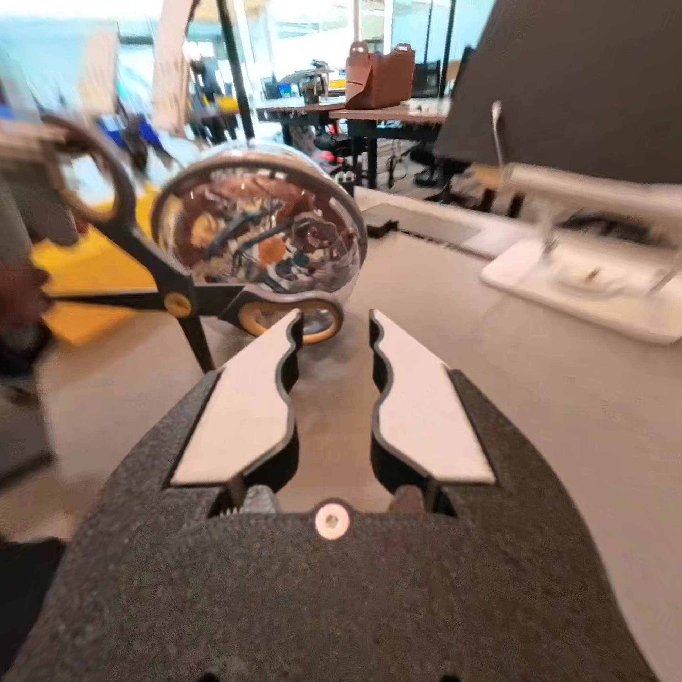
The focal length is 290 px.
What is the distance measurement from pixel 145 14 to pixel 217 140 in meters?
1.960

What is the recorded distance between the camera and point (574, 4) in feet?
0.941

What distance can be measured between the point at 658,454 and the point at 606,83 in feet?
1.111

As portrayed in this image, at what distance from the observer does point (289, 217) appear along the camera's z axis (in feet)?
0.816

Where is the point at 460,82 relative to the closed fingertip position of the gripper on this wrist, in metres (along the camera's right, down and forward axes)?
(0.160, -0.330, 0.230)

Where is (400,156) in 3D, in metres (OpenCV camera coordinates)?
(0.704, -2.187, 3.385)

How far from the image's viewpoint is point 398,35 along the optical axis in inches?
195.00

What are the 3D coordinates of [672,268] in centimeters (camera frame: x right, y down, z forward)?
(37.4, -8.2, 32.3)

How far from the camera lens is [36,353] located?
0.713ft

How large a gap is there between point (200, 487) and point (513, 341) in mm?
351

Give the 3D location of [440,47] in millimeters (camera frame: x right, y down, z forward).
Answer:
(1573, -4646, 4534)

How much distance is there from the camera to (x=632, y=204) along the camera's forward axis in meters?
0.259

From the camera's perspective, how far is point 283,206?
243mm

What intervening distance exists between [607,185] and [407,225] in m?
0.350

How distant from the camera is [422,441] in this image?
0.072 m

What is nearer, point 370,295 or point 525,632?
point 525,632

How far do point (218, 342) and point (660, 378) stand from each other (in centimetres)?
47.2

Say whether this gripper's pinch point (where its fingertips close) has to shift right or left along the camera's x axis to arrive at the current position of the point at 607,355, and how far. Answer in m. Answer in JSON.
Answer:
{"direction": "right", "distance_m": 0.281}

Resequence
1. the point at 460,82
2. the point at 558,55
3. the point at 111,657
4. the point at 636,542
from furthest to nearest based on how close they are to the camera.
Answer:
the point at 460,82, the point at 558,55, the point at 636,542, the point at 111,657

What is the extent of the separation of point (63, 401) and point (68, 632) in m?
0.376

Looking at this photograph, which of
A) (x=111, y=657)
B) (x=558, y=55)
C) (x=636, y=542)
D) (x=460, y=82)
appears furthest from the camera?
(x=460, y=82)

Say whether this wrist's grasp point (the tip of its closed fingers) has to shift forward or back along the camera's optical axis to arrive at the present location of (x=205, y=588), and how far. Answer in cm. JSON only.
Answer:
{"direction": "back", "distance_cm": 10.9}

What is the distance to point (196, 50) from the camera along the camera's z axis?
393.9 cm

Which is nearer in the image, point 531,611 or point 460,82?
point 531,611

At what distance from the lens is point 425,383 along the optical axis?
0.293 ft

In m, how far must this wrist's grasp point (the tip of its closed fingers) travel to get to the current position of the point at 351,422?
0.146

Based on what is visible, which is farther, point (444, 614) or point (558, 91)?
point (558, 91)
